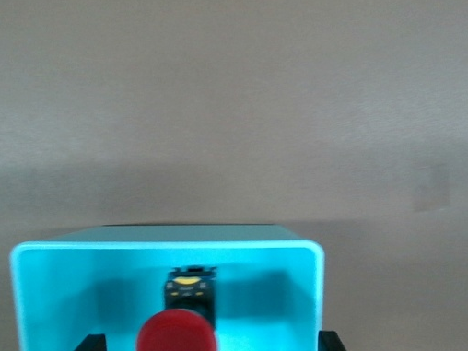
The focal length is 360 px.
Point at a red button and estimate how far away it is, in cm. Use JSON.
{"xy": [175, 345], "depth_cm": 15.9}
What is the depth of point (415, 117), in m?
0.223
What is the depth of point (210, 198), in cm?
22.9
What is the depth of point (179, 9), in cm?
21.3
